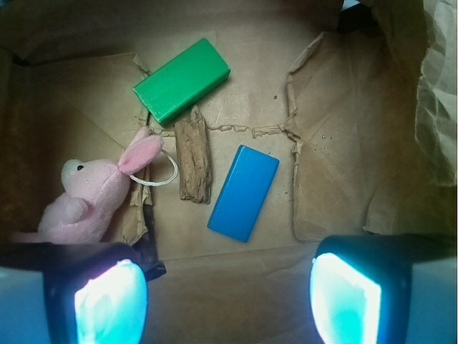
Prompt: Which of the blue block at pixel (253, 168) or the green block at pixel (180, 82) sits with a smaller gap to the image's lower border?
Response: The blue block

Prompt: Tap the blue block at pixel (253, 168) on its left side, camera view. Does the blue block at pixel (253, 168) end up closer or farther, relative to the green block at pixel (180, 82)?
Response: Farther

Prompt: If you cropped inward from the left edge of this photo, which would be cut off first, the blue block at pixel (253, 168) or the green block at pixel (180, 82)?
Response: The green block

